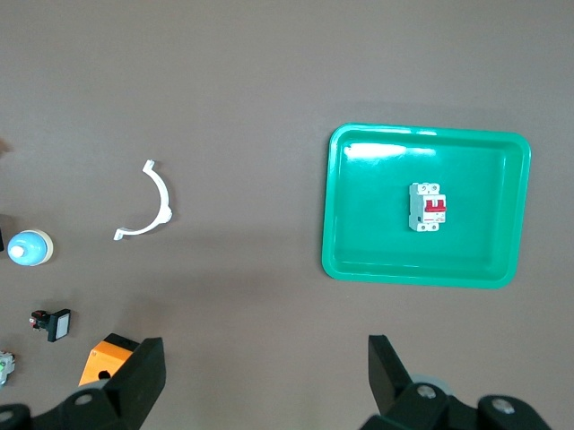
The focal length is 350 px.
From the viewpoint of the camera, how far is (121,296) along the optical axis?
2.066 feet

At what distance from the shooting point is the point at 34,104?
0.592 m

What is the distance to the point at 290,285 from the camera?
2.040 ft

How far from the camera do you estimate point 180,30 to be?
0.574 metres

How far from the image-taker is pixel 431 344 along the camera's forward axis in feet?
2.066

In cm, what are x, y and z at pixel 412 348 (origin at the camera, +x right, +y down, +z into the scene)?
(22.5, 24.1, 63.1)

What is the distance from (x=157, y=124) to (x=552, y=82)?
0.669 meters

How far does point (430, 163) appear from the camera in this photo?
594 mm

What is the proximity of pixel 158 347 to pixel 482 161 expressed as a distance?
1.999ft

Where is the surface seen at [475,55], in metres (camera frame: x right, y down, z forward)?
(0.310, -0.268, 0.570)

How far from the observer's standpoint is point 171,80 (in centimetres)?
58.3

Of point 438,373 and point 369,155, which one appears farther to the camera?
point 438,373

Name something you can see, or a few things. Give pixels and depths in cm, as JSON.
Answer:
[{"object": "green tray", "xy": [367, 238], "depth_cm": 61.1}]

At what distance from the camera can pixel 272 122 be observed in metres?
0.589

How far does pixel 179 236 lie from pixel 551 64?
692mm

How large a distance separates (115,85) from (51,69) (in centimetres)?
11.2

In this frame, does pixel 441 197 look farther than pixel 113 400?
Yes

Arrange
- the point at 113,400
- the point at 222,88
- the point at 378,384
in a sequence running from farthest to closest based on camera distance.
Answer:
1. the point at 222,88
2. the point at 378,384
3. the point at 113,400
